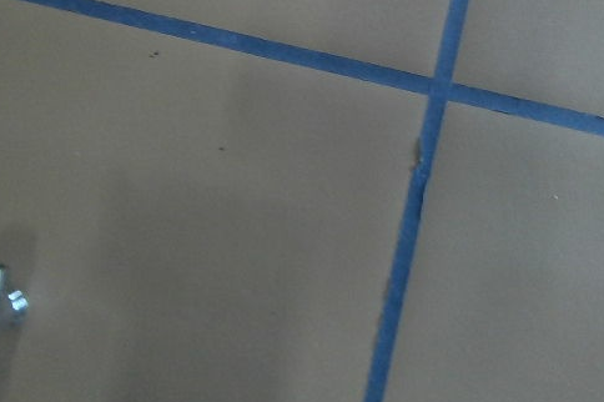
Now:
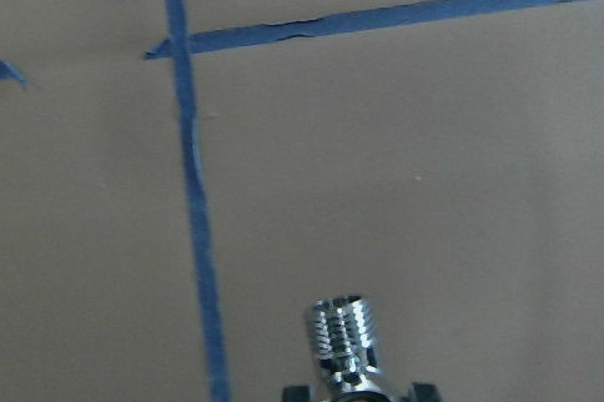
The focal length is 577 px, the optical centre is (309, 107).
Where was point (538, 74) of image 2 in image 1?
[32, 62]
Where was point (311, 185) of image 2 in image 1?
out of view
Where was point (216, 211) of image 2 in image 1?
out of view
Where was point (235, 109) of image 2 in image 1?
out of view
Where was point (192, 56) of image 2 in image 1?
out of view
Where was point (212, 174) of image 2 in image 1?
out of view
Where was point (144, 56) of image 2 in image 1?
out of view
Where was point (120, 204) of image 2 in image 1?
out of view
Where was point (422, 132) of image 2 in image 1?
out of view
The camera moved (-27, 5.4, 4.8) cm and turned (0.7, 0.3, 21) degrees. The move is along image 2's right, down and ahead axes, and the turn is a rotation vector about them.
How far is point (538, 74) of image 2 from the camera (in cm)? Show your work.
Same point in image 1: (32, 62)
Lens distortion: small
Corrected for the turn = (32, 62) rotated by (-0.7, -0.3, -21) degrees = (32, 172)
Parallax in x = 32 - 538 = -506 px
Pixels from centre = 32 - 309 = -277 px
Depth = (focal length × move right - pixels from centre × move ahead) / parallax = (577 × (-27) - (-277) × 4.8) / (-506) = (-15579 - (-1329.6)) / (-506) = -14249.4 / (-506) = 28.2 cm
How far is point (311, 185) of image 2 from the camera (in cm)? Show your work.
Same point in image 1: out of view, so can't triangulate
Depth by eye ≈ 28.3 cm
